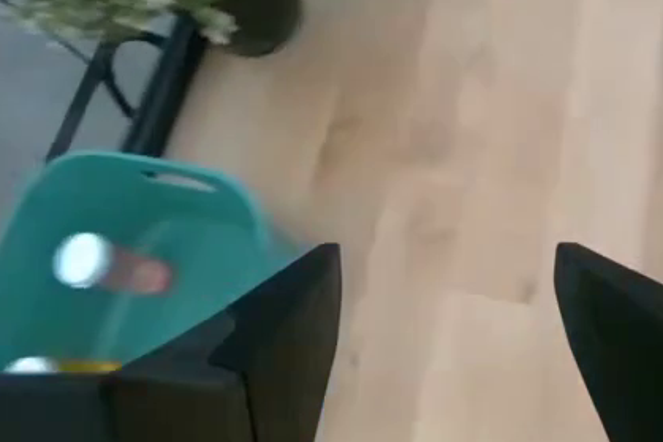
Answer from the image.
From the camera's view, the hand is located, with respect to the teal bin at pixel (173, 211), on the right.
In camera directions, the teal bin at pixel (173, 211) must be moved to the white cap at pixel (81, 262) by 2 centimetres to the left, 2 centimetres down and 6 centimetres back.
